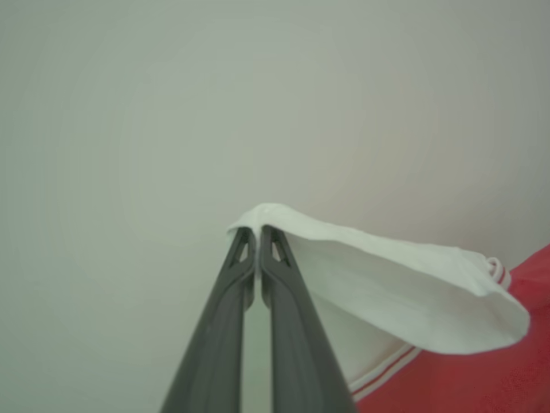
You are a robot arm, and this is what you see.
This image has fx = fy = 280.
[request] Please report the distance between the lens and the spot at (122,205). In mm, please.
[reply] ~278 millimeters
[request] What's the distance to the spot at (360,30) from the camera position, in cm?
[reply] ~31.6 centimeters
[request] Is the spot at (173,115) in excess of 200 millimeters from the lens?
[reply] Yes
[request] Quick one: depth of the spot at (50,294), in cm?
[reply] ~27.2 centimeters
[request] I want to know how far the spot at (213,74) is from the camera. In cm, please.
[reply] ~28.2 centimeters
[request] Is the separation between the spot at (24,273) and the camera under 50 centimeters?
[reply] Yes
